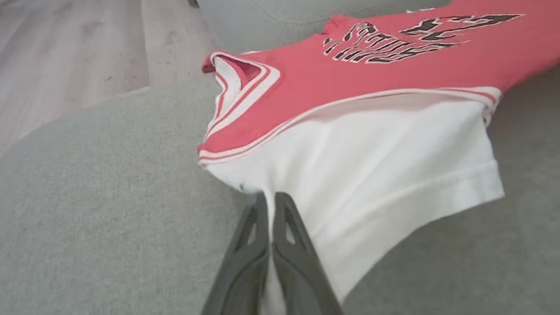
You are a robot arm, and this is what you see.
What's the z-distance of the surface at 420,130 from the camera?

Its depth is about 16.0cm.

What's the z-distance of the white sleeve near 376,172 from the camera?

Its depth is about 14.3cm.

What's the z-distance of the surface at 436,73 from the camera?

Its depth is about 21.4cm.

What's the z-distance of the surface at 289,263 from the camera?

Its depth is about 7.5cm.

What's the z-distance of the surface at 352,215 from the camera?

Its depth is about 12.7cm.

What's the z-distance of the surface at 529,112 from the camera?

Its depth is about 21.9cm.

